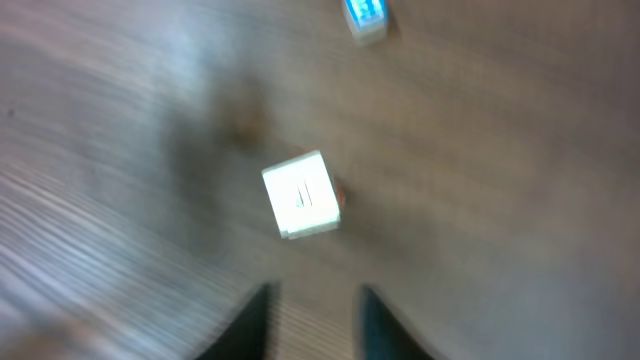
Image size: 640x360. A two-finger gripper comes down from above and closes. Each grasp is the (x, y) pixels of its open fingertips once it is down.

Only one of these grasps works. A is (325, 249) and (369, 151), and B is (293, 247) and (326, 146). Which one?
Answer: B

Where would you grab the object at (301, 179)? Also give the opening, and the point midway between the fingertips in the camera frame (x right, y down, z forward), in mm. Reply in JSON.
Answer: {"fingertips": [[267, 210], [355, 180]], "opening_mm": 53, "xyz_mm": [-3, 10, 184]}

